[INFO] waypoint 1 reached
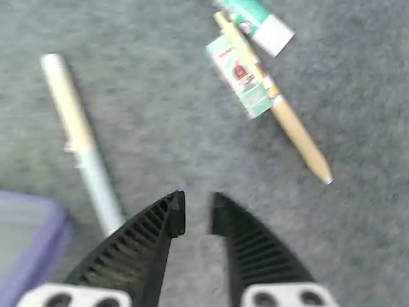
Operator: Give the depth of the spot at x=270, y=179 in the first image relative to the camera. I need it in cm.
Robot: 21.2
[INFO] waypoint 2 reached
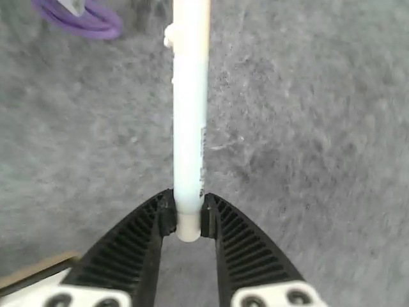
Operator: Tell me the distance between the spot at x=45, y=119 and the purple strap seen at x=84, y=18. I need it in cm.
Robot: 7.5
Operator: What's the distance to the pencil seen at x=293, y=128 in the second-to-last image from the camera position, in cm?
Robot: 20.0
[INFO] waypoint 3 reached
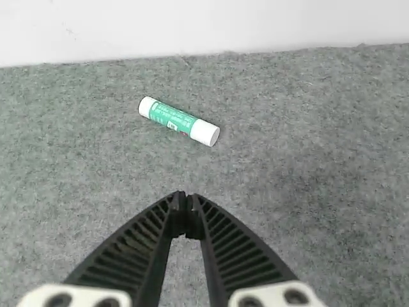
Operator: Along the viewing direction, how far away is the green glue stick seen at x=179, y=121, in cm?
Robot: 27.9
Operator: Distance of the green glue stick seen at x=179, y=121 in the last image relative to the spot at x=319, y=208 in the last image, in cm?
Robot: 14.5
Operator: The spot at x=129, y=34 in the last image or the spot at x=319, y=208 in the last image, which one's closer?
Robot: spot at x=319, y=208 in the last image
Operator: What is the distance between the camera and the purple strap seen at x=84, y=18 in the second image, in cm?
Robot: 19.7
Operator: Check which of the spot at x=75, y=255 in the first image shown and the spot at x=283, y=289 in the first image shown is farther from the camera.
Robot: spot at x=75, y=255 in the first image shown
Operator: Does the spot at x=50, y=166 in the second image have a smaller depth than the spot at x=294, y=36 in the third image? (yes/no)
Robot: Yes
